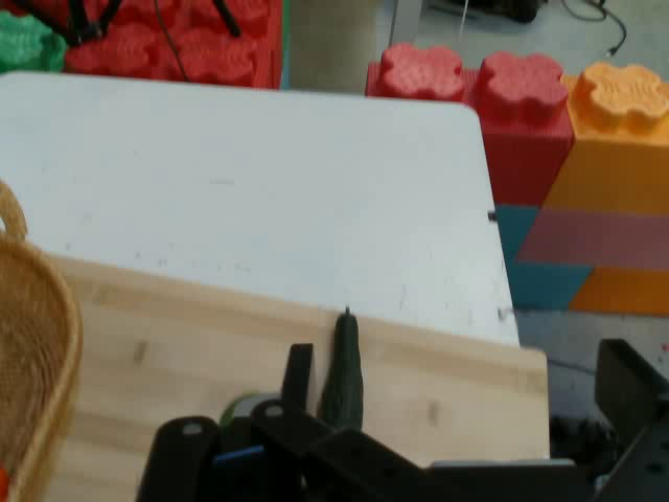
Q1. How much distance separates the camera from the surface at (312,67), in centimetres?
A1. 185.3 centimetres

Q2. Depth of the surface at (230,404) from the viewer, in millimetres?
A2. 499 millimetres

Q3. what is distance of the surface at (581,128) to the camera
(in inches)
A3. 37.6 inches

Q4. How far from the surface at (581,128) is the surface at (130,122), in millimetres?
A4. 646 millimetres

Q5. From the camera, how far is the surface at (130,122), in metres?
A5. 0.722 metres

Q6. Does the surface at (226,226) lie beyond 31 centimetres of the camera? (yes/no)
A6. Yes

